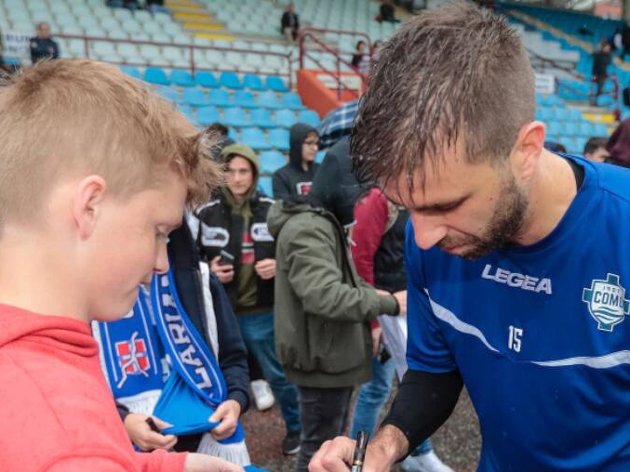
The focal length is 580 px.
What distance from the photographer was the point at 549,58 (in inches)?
684

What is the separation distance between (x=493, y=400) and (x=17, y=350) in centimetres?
99

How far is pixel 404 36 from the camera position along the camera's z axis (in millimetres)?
1082

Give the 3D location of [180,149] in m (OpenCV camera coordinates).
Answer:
(-0.25, -0.16, 1.07)

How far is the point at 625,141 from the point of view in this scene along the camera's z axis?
404 cm

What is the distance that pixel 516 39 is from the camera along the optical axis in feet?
3.60

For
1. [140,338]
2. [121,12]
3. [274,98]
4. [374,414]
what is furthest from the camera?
[121,12]

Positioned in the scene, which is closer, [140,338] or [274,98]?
[140,338]

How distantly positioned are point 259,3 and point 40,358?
1771cm

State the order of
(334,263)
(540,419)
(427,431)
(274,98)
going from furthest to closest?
1. (274,98)
2. (334,263)
3. (427,431)
4. (540,419)

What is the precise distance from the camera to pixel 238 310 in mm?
3705

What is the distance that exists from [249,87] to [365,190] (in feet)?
29.0

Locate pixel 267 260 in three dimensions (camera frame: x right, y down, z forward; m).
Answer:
(-0.30, 0.15, 3.60)

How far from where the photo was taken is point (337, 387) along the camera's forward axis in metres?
2.62

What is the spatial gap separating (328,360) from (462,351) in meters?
1.26

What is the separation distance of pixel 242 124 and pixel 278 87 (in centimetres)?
249

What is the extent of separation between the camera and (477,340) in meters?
1.31

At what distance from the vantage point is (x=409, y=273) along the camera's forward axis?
149 centimetres

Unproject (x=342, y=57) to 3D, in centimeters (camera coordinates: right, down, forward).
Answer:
(67, -432, 1395)

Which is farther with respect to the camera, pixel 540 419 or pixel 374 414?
pixel 374 414

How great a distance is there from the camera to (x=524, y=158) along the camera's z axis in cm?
108

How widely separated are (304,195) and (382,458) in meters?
1.48

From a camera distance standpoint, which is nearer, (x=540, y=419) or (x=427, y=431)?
(x=540, y=419)
